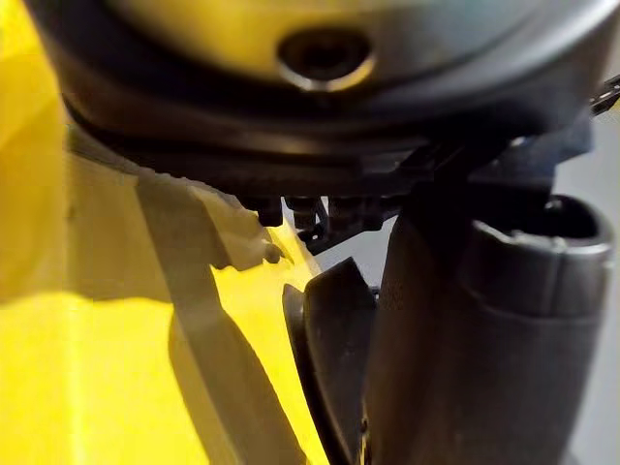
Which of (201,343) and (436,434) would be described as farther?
(201,343)

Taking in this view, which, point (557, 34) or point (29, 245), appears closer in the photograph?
point (557, 34)

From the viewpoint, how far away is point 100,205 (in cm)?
7.6

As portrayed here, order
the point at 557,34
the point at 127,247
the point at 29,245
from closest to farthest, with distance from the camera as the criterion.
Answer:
the point at 557,34 < the point at 29,245 < the point at 127,247

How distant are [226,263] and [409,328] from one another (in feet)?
0.29

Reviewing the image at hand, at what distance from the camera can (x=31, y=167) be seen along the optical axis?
66 mm

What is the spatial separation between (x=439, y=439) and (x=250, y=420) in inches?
2.51

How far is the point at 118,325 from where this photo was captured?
0.07 m

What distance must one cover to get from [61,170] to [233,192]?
0.132ft

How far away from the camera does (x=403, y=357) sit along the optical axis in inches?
2.71

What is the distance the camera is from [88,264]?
2.80 inches

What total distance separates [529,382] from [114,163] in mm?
116

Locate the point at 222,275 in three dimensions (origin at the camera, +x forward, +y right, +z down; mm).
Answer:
(119, -42, 11)

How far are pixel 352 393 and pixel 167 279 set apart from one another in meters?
0.09

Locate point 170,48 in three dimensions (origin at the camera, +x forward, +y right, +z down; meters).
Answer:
(0.041, -0.022, -0.028)

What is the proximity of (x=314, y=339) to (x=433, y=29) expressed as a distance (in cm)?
14.1

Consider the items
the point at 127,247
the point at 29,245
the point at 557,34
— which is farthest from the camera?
the point at 127,247

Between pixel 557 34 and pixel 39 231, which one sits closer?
pixel 557 34

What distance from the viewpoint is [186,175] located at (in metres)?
0.07

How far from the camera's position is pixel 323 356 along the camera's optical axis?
0.459ft

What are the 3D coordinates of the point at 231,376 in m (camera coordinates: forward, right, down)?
(0.098, -0.031, 0.043)

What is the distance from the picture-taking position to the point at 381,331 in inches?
3.08

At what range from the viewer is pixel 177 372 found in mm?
76
